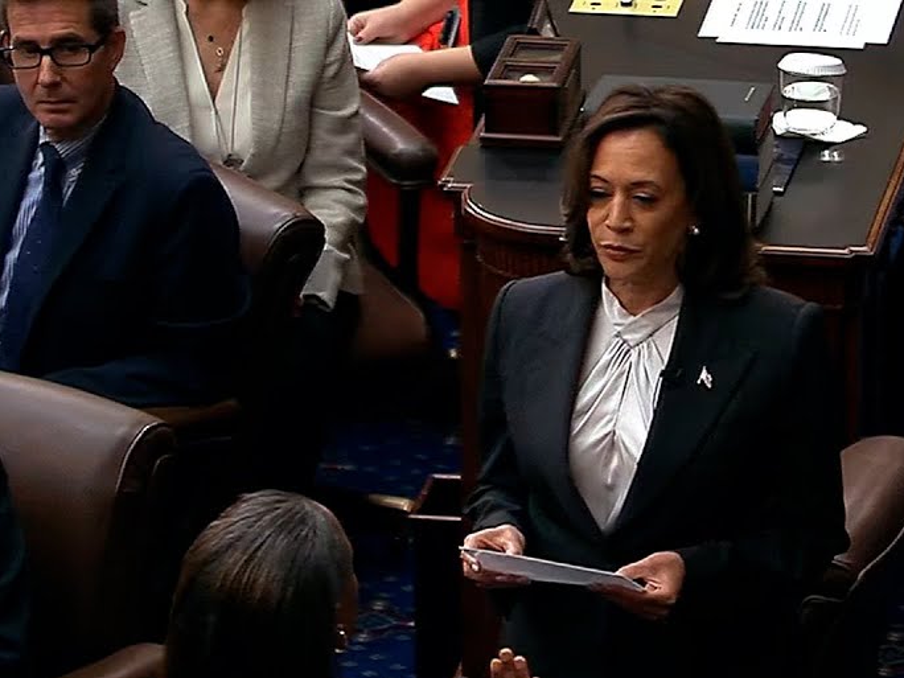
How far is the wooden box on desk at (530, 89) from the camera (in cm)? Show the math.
Edges: (530, 34), (530, 144)
True span ≈ 17.9 cm
Apparent span = 144 − 34 = 110 px
Focal length ≈ 5490 px
Depth = focal length × true span ÷ apparent span = 5490 × 17.9 ÷ 110 = 893.4 cm
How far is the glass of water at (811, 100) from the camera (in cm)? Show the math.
Edges: (811, 52), (811, 138)
True span ≈ 14.5 cm
Apparent span = 138 − 52 = 86 px
Depth = focal length × true span ÷ apparent span = 5490 × 14.5 ÷ 86 = 925.6 cm
